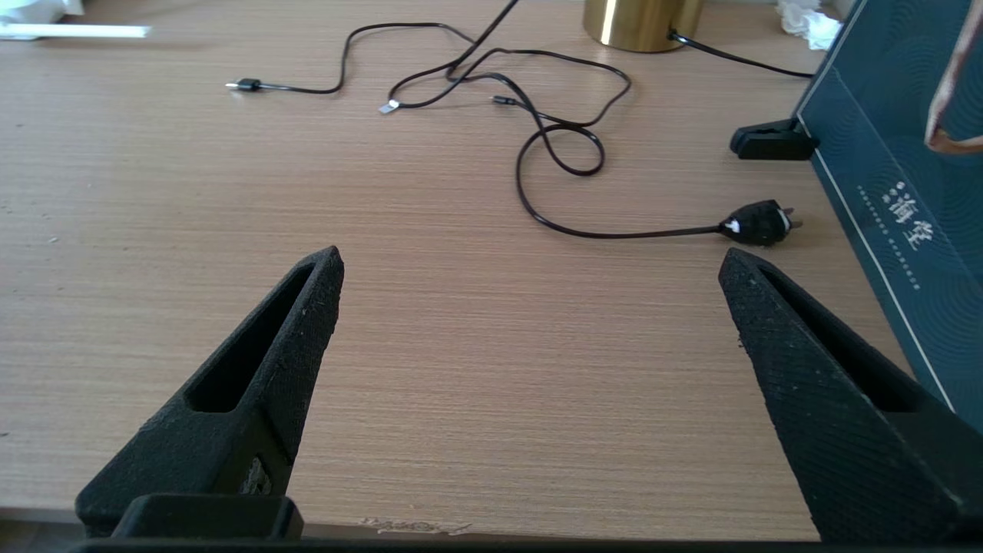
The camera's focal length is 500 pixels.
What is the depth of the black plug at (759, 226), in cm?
33.7
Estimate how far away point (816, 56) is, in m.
0.480
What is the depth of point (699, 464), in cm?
25.8
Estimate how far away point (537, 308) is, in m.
0.314
